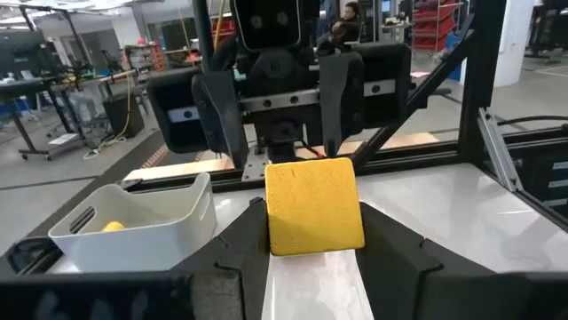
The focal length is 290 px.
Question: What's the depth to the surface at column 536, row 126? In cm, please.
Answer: about 63.4 centimetres

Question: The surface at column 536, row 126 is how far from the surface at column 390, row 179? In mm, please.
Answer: about 394 millimetres

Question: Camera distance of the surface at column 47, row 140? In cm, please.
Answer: about 408.3 centimetres

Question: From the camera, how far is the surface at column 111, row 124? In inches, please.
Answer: about 161.2 inches

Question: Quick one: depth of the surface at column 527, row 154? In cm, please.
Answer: about 53.0 centimetres

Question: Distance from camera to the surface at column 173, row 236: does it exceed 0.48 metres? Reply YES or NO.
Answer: NO

